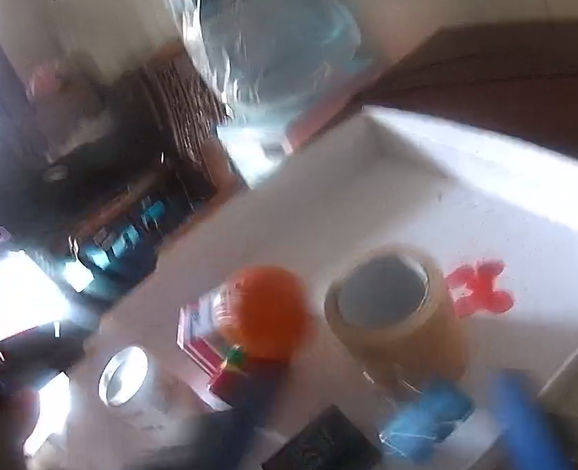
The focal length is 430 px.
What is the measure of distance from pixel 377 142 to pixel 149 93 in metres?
1.34

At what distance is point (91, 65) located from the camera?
191.1cm

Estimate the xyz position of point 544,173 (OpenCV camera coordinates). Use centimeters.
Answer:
(12.8, -3.4, 18.8)

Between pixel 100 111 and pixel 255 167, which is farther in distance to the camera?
pixel 100 111

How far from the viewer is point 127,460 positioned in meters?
0.22

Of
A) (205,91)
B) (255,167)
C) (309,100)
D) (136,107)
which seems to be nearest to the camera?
(309,100)

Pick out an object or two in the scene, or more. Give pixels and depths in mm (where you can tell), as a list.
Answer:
- blue binder clip (427, 415): 128 mm
- adapter (316, 460): 147 mm
- ball (266, 312)

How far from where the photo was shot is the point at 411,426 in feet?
0.42

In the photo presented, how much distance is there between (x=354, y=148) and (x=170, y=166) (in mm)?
1222

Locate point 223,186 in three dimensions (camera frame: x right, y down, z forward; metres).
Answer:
(-0.208, -0.150, 1.316)

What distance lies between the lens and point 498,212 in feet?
0.73

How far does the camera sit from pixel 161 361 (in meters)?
0.28

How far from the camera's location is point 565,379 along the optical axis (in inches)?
4.54

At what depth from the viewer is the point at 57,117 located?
6.730 feet

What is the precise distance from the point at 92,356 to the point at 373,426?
9.13 inches

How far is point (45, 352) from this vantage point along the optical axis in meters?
0.16

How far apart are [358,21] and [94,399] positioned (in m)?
0.73

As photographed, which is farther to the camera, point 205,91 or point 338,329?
point 205,91
